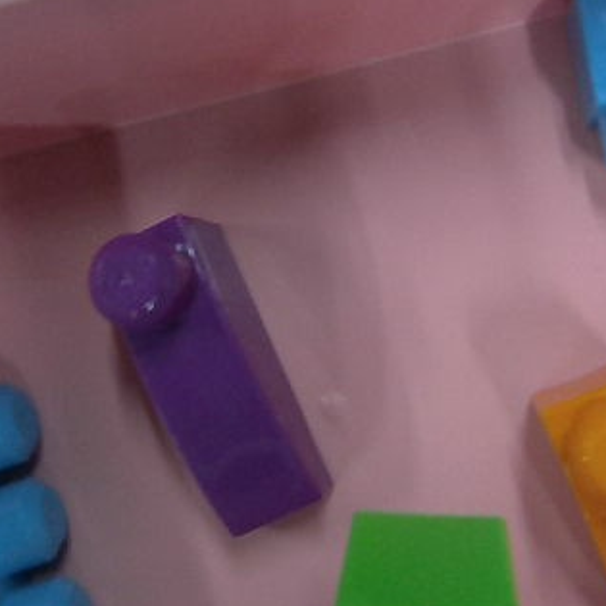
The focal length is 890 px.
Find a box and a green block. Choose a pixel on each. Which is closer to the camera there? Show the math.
Box: at (333, 79), depth ≈ 30.6 cm
Green block: at (426, 589), depth ≈ 15.5 cm
Comparison: 15.5 < 30.6
Answer: green block
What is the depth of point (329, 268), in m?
0.298
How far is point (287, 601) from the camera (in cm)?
28.8
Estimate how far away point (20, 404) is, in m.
0.296
